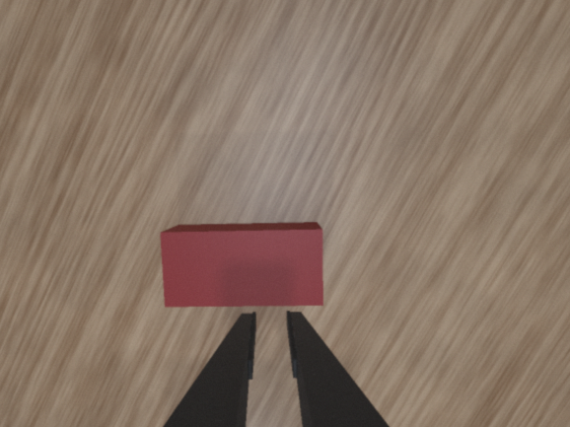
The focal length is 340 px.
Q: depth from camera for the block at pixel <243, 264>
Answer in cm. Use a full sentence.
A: The block at pixel <243, 264> lies at roughly 19.8 cm from the camera.
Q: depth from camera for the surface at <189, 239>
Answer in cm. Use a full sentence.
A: The surface at <189, 239> lies at roughly 19.6 cm from the camera.
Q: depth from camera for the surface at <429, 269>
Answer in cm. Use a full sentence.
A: The surface at <429, 269> lies at roughly 23.4 cm from the camera.
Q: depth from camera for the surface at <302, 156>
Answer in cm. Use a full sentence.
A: The surface at <302, 156> lies at roughly 22.6 cm from the camera.
